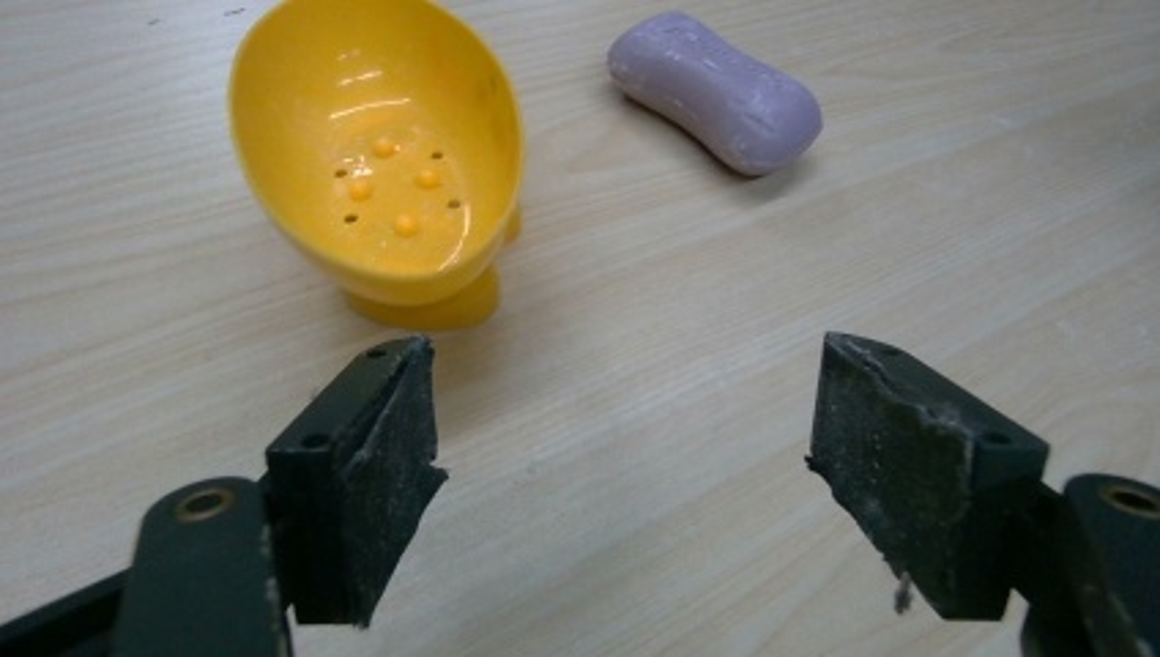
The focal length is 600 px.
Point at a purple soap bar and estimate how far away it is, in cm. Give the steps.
Position in the image: (723, 94)
Edges: (687, 130), (740, 53)
Apparent size = √((740 − 687)² + (130 − 53)²) = 93 px
Real size ≈ 3.7 cm
Depth = focal length × real size / apparent size = 600 × 3.7 / 93 = 23.9 cm
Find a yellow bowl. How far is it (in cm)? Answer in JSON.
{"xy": [376, 110], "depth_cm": 20.1}
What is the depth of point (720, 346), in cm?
19.8
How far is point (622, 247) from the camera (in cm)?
21.7
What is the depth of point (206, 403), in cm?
16.4
